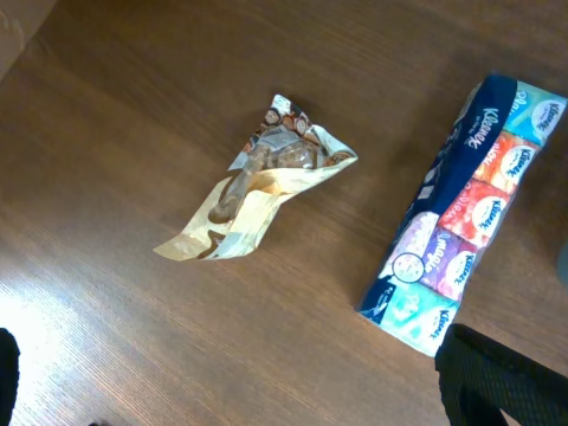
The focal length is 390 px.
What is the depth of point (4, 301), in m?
0.455
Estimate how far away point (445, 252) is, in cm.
34.0
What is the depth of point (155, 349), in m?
0.421
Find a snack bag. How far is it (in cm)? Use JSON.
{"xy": [294, 155], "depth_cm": 36.7}
